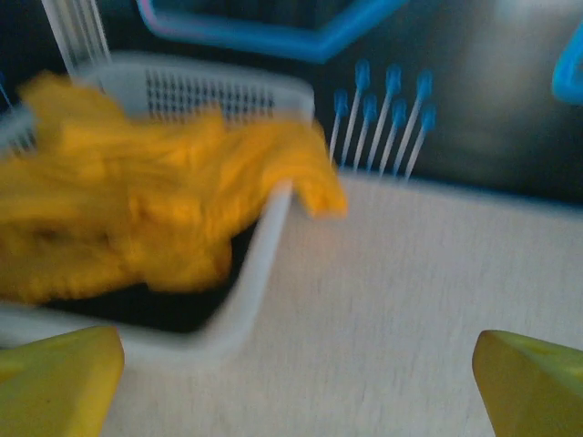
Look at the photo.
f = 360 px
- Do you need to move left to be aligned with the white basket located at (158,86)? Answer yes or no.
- yes
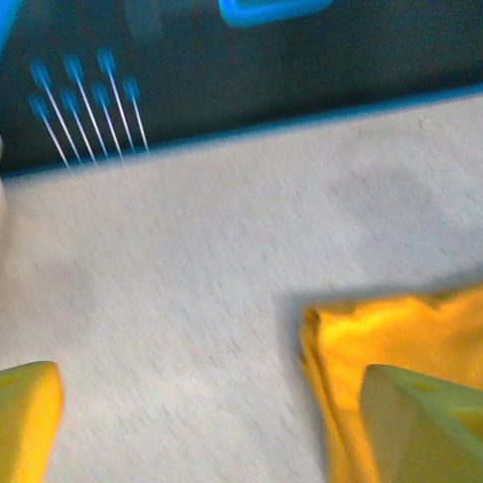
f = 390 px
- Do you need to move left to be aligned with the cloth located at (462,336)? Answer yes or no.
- no
